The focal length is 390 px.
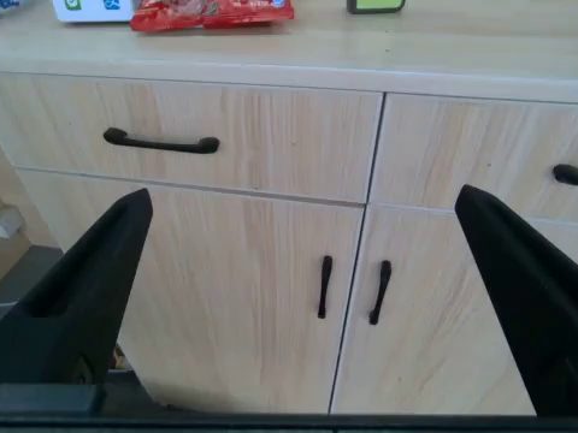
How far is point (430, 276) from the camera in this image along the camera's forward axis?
20.21 inches

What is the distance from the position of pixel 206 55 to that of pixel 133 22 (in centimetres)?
10.0

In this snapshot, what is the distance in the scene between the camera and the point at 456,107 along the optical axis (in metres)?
0.356

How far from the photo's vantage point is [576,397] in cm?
7.4

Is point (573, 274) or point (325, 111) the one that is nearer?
point (573, 274)

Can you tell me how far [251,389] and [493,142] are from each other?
0.716m

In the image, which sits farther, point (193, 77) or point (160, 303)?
point (160, 303)

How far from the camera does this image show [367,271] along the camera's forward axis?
1.708ft

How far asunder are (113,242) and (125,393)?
47.22 inches

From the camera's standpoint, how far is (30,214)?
4.363ft

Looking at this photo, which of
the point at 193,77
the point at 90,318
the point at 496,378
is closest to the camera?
the point at 90,318

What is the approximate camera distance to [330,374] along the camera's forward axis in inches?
28.99

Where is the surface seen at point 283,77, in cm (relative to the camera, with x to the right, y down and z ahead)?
(-0.5, -12.6, 35.9)

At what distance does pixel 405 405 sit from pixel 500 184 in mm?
539

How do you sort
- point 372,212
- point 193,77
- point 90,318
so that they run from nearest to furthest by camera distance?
point 90,318 → point 193,77 → point 372,212

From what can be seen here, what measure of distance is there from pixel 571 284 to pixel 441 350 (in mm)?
604

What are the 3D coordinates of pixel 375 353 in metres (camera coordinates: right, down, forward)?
(0.141, 0.225, 0.656)

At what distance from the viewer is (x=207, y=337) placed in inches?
28.68

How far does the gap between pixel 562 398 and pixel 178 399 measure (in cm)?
108.2

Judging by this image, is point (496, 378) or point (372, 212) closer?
point (372, 212)

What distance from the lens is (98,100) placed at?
403 mm

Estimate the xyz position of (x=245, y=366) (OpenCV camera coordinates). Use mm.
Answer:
(-88, 297, 784)

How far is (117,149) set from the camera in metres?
0.446
